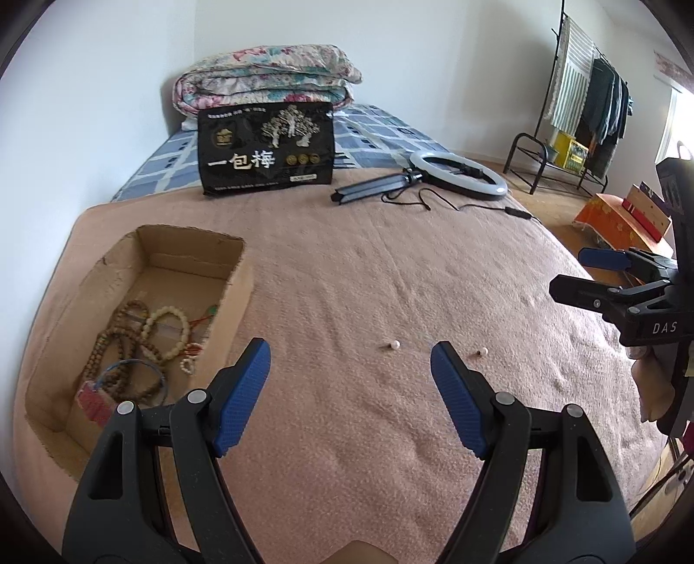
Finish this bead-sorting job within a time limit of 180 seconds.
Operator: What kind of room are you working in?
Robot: A bedroom
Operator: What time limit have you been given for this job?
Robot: My time limit for this job is 180 seconds.
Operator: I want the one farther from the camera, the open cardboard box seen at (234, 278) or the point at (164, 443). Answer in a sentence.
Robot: It's the open cardboard box seen at (234, 278).
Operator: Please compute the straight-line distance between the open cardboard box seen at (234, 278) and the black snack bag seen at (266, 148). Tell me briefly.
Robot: About 11.4 inches, straight-line.
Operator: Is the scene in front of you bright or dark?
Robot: Bright
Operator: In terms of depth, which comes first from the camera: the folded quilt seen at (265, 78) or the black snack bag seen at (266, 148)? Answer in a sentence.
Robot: The closer one is the black snack bag.
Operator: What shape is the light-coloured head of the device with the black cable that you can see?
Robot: A round ring
